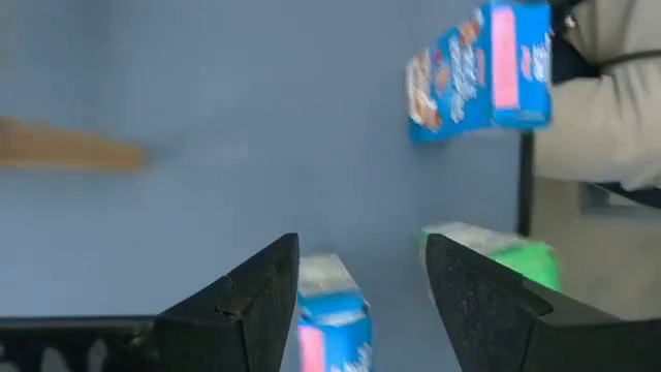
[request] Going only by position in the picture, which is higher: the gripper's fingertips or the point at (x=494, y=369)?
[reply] the gripper's fingertips
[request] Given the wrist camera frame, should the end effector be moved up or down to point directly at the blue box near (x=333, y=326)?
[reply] down
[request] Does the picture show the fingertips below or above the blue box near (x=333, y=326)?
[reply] above
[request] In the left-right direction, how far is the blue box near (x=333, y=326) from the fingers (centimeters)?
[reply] left: 1
